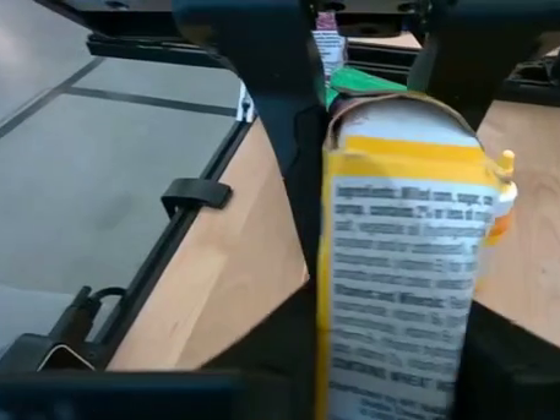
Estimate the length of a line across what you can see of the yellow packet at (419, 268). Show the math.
Physical size ≈ 2.9 cm
Edges: (318, 264), (477, 271)
Apparent size = √((477 − 318)² + (271 − 264)²) = 159 px
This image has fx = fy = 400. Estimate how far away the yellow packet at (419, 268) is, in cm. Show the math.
Distance = focal length × physical size ÷ apparent size = 400 × 2.9 ÷ 159 = 7.3 cm
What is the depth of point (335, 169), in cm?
7.2
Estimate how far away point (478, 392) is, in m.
0.068
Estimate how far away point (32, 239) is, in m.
1.377
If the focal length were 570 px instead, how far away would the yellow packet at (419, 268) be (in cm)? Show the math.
Distance = focal length × physical size ÷ apparent size = 570 × 2.9 ÷ 159 = 10.4 cm
